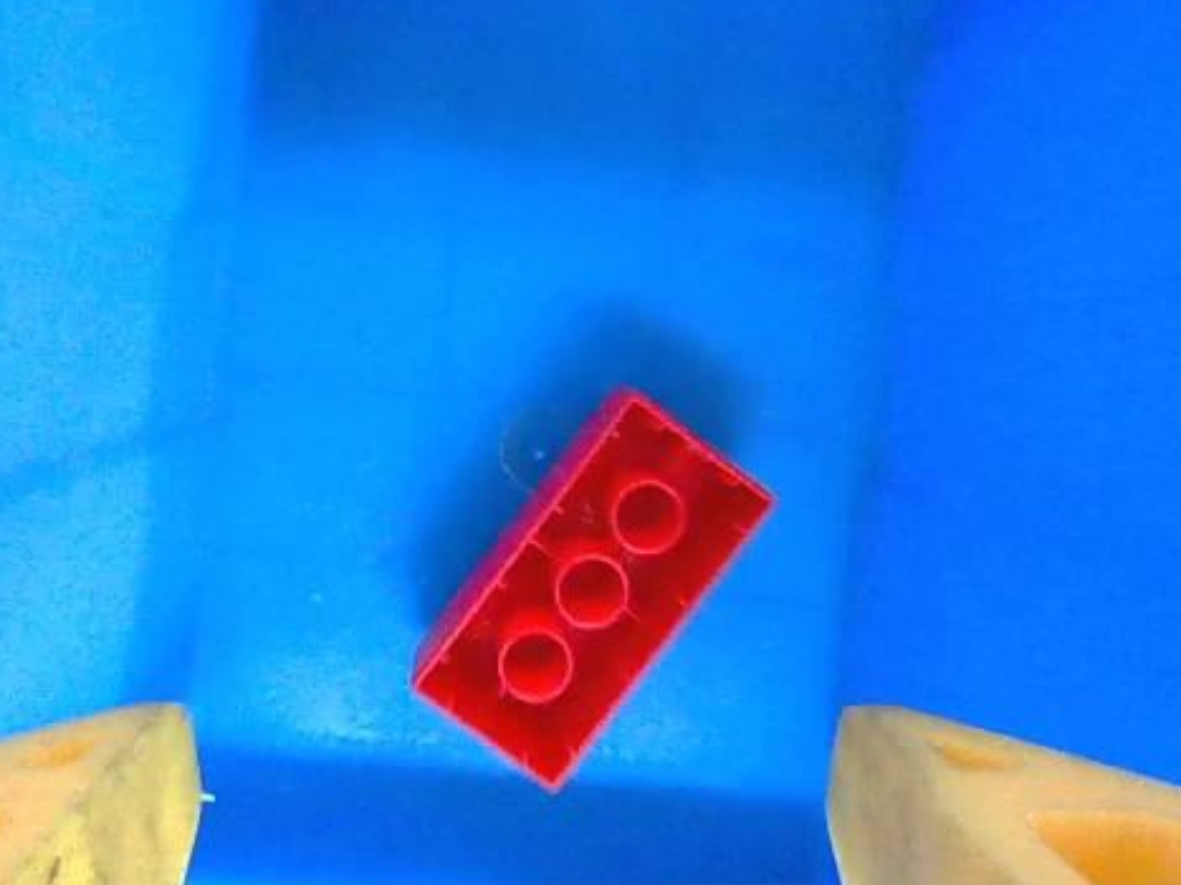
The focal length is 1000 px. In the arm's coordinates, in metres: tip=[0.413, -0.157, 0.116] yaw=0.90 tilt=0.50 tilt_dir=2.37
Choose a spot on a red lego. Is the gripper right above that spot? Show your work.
Red lego: pixel (625, 534)
Where the gripper would land: (485, 534)
Offset right in the picture ≈ 0.024 m
Offset up in the picture ≈ 0.002 m
Picture right, in the arm's axes = (cos(yaw), sin(yaw)) = (cos(0.90), sin(0.90)) = (0.622, 0.783)
Picture up, in the arm's axes = (-sin(yaw), cos(yaw)) = (-0.783, 0.622)
Move = offset right · picture right + offset up · picture up = 0.024 · (0.622, 0.783) + 0.002 · (-0.783, 0.622) = (0.013, 0.020) m
New position = tip + move = (0.413, -0.157) + (0.013, 0.020) = (0.426, -0.137) m
Length of the move = √(0.013² + 0.020²) = 0.024 m
Lined up (within 0.02 m)? 0.024 ≥ 0.02, so no
